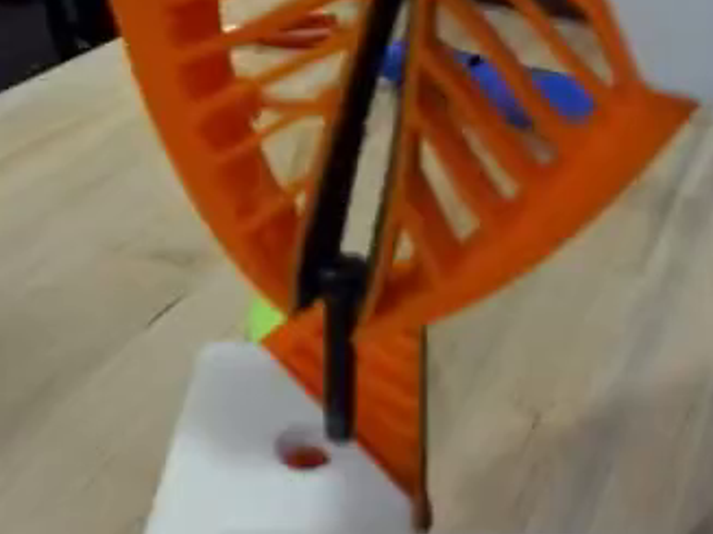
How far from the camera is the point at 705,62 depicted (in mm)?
105

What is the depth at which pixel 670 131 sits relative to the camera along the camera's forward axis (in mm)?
114

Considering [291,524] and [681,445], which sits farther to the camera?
[681,445]

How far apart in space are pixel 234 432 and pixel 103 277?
389mm

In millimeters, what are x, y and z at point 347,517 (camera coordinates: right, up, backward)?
(-1, -32, -102)

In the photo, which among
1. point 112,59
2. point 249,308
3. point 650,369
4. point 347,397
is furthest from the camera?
point 112,59

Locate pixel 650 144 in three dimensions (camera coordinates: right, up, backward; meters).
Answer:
(0.044, 0.018, -0.115)

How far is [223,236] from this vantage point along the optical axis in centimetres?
14.2

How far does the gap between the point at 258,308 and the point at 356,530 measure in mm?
324

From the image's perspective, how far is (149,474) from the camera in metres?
0.362

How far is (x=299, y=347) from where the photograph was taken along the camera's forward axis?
0.463 feet

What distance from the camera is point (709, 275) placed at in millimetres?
453

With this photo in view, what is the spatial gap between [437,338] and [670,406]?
0.398ft

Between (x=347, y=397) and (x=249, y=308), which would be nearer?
(x=347, y=397)

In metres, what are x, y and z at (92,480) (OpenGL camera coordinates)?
(-0.117, -0.095, -0.362)

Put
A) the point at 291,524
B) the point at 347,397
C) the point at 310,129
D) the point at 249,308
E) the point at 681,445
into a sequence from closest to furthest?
the point at 291,524 → the point at 347,397 → the point at 681,445 → the point at 249,308 → the point at 310,129

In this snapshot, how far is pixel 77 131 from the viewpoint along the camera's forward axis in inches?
24.86

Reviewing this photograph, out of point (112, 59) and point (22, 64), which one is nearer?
point (112, 59)

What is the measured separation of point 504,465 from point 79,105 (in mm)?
487

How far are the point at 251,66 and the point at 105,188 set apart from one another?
8.64 inches

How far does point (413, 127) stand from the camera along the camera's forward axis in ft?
0.412

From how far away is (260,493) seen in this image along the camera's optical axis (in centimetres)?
10.4

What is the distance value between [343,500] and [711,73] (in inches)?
2.98
